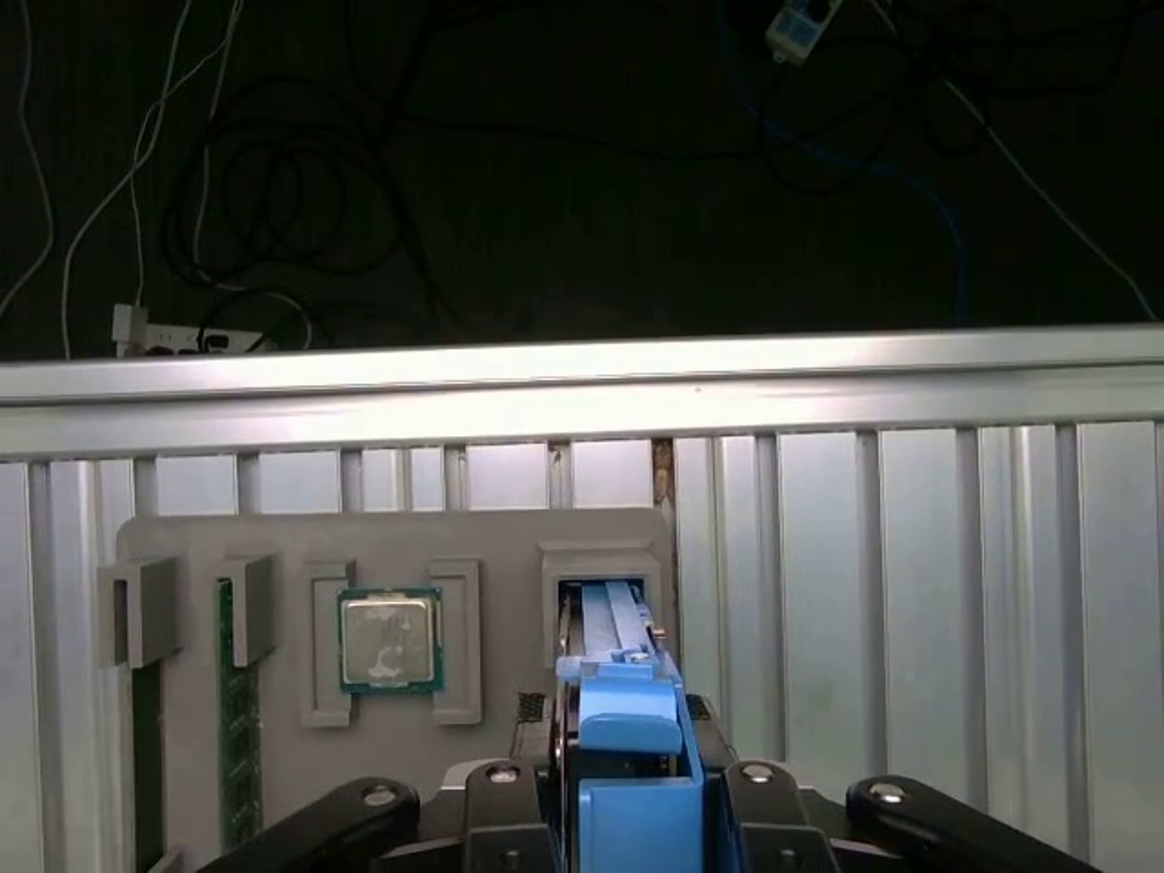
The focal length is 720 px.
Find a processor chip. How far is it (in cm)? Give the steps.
Position in the image: (388, 639)
Opposite edges: (339, 642), (439, 639)
Apparent span = √((439 - 339)² + (642 - 639)²) = 100 px
Actual span ≈ 3.6 cm
Distance from the camera = focal length · actual span / apparent span = 720 · 3.6 / 100 = 25.9 cm
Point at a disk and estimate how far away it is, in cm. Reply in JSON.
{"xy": [608, 619], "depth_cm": 19.2}
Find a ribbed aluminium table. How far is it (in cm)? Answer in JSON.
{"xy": [872, 546], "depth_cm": 27.9}
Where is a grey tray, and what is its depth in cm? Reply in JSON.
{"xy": [199, 546], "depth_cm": 26.4}
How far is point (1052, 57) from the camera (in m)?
1.118
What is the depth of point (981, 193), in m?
1.119
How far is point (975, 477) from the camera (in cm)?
28.0
